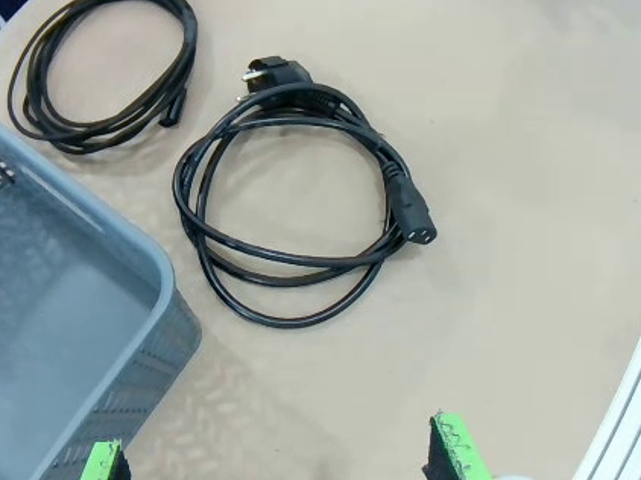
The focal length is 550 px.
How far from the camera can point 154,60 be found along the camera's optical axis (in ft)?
1.35

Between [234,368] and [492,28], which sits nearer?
[234,368]

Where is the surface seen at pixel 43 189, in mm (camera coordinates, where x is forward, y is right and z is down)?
(316, -174, -35)

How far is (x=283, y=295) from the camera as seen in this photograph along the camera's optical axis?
1.159 ft

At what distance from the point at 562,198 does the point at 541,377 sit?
13.4 cm

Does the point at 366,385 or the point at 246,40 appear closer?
the point at 366,385

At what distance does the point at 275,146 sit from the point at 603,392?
0.956 ft

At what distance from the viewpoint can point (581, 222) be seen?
37.8 cm

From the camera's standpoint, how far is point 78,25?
424 millimetres

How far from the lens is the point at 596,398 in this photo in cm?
33.8

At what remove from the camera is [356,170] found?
0.38 m

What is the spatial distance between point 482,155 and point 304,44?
162mm

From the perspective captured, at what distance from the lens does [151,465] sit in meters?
0.32

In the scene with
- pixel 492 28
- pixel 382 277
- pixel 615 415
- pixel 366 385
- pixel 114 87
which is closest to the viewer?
pixel 366 385

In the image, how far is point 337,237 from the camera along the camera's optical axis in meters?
0.37

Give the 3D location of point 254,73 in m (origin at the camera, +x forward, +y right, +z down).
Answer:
(0.364, -0.044, -0.115)

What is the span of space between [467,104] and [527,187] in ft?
0.26

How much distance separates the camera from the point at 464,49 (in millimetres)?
422

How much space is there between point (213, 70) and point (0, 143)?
0.623ft

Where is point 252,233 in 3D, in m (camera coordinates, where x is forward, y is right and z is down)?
(0.367, -0.045, -0.005)

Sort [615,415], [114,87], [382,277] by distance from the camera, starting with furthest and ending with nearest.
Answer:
[615,415] → [114,87] → [382,277]

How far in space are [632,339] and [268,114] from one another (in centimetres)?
31.2

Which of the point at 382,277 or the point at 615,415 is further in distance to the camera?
the point at 615,415
